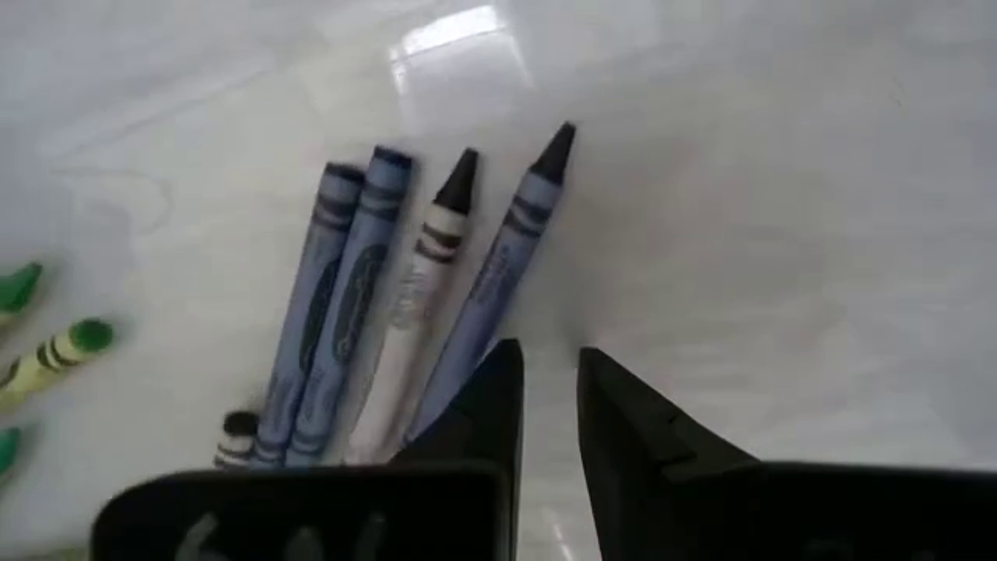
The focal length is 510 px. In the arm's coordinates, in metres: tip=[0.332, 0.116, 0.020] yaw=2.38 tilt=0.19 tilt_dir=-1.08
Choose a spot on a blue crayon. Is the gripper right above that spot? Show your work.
Blue crayon: pixel (538, 194)
Where the gripper would land: (551, 365)
Error right in the image ≈ -0.004 m
Error up in the image ≈ 0.036 m
Image right, in the arm's axes = (cos(yaw), sin(yaw)) = (cos(2.38), sin(2.38)) = (-0.724, 0.690)
Image up, in the arm's axes = (-sin(yaw), cos(yaw)) = (-0.690, -0.724)
Move = error right × image right + error up × image up = -0.004 × (-0.724, 0.690) + 0.036 × (-0.690, -0.724) = (-0.022, -0.029) m
Target = tip + move = (0.332, 0.116) + (-0.022, -0.029) = (0.310, 0.087) m
Length of the move = √((-0.022)² + (-0.029)²) = 0.036 m
Lined up (within 0.02 m)? 0.036 ≥ 0.02, so no
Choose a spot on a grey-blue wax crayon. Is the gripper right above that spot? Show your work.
Grey-blue wax crayon: pixel (334, 209)
Where the gripper would land: (551, 365)
Error right in the image ≈ -0.046 m
Error up in the image ≈ 0.032 m
Image right, in the arm's axes = (cos(yaw), sin(yaw)) = (cos(2.38), sin(2.38)) = (-0.724, 0.690)
Image up, in the arm's axes = (-sin(yaw), cos(yaw)) = (-0.690, -0.724)
Move = error right × image right + error up × image up = -0.046 × (-0.724, 0.690) + 0.032 × (-0.690, -0.724) = (0.011, -0.055) m
Target = tip + move = (0.332, 0.116) + (0.011, -0.055) = (0.343, 0.061) m
Length of the move = √(0.011² + (-0.055)²) = 0.056 m
Lined up (within 0.02 m)? 0.056 ≥ 0.02, so no
